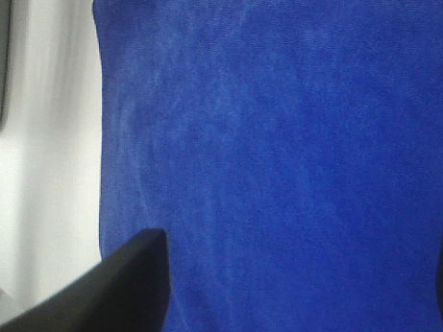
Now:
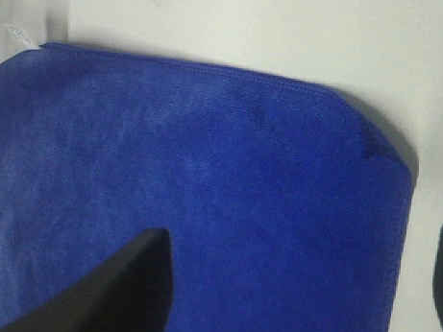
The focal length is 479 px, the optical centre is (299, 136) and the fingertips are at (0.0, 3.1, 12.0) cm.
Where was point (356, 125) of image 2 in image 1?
out of view
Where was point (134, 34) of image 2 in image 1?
out of view
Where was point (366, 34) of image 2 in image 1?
out of view
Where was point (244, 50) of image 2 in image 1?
out of view
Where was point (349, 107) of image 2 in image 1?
out of view
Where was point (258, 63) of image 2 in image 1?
out of view
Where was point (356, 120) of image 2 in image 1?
out of view
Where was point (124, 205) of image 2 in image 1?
[244, 80]
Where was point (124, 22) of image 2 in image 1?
out of view
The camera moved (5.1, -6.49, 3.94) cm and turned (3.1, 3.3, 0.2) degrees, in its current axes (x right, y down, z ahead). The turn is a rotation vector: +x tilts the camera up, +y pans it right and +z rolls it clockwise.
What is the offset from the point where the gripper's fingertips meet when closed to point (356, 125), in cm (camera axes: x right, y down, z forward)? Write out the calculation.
Same point in image 1: out of view, so can't triangulate
Depth by eye ~ 21.6 cm
Right of the camera = (x - centre x) * depth / focal length = (356 - 299) * 21.6 / 479 = 2.6 cm
Down from the camera = (y - centre y) * depth / focal length = (125 - 136) * 21.6 / 479 = -0.5 cm
Offset = (right, down, depth) - fingertips = (2.6, -0.5, 21.6) - (0.0, 3.1, 12.0) = (2.6, -3.6, 9.6) cm
Between the fingers? no
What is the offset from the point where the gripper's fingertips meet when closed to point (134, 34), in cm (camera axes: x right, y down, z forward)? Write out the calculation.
Same point in image 1: out of view, so can't triangulate
Depth by eye ~ 28.9 cm
Right of the camera = (x - centre x) * depth / focal length = (134 - 299) * 28.9 / 479 = -10.0 cm
Down from the camera = (y - centre y) * depth / focal length = (34 - 136) * 28.9 / 479 = -6.2 cm
Offset = (right, down, depth) - fingertips = (-10.0, -6.2, 28.9) - (0.0, 3.1, 12.0) = (-10.0, -9.3, 16.9) cm
Between the fingers? no
